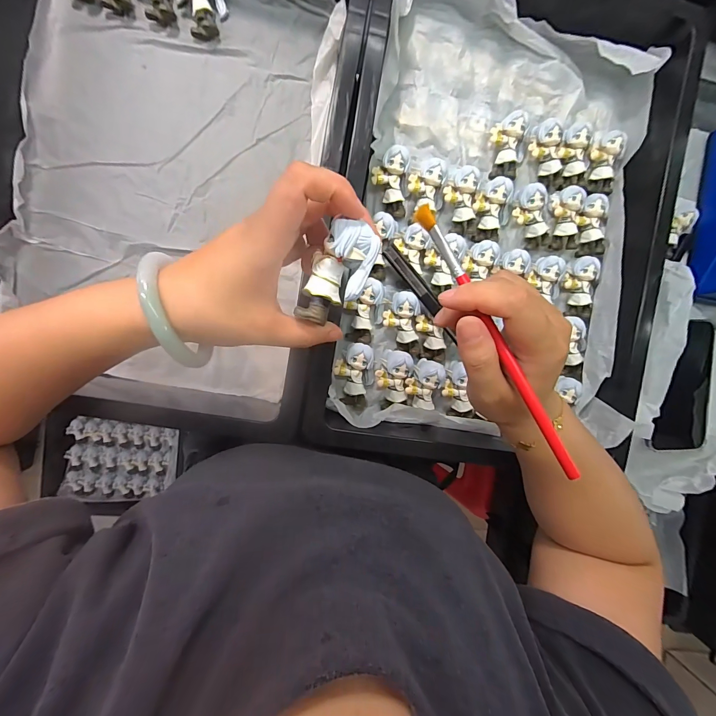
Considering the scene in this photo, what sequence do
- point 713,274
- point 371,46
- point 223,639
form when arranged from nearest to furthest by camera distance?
1. point 223,639
2. point 371,46
3. point 713,274

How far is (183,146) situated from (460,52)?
0.294 metres

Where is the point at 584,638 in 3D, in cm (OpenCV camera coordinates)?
(14.9, 18.4, 22.8)

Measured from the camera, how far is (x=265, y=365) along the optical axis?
37.0 cm

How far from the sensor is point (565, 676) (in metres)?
0.213

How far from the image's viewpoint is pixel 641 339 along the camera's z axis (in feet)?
1.084

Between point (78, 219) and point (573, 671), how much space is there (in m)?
0.533

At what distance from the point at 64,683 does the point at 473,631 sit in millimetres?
196

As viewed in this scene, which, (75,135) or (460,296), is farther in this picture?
(75,135)

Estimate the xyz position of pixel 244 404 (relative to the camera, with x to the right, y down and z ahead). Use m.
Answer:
(-0.119, 0.049, 0.367)

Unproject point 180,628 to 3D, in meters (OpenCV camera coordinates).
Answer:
(-0.075, 0.115, 0.148)

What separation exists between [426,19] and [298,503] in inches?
17.69

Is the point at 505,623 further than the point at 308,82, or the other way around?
the point at 308,82

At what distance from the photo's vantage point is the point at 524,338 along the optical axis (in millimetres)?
175

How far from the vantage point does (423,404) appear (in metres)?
0.351

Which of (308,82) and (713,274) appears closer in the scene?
(308,82)

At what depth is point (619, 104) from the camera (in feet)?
1.224

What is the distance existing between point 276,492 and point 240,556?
4.7 centimetres

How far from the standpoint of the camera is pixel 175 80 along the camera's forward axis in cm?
34.3

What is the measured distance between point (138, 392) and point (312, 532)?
0.822 ft

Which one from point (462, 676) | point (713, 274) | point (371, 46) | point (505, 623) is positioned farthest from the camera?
point (713, 274)

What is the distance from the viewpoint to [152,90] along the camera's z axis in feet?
1.123

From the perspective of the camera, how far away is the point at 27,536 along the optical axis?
0.175 metres
